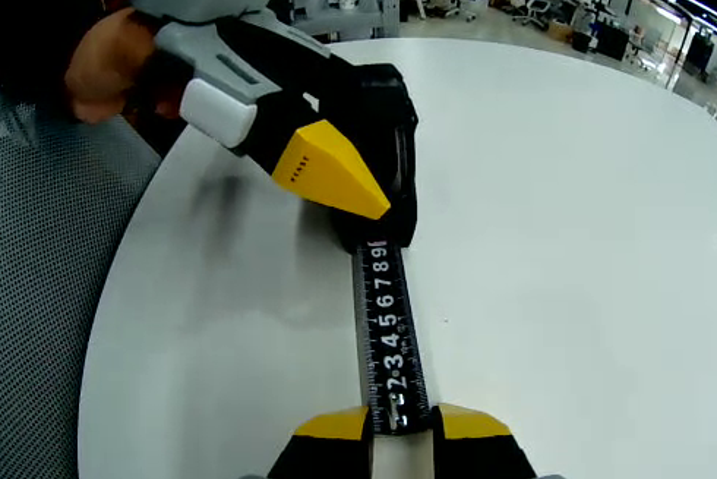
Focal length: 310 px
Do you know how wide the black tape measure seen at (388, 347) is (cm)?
2.4 centimetres
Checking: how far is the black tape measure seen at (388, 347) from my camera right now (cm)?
12.8 centimetres
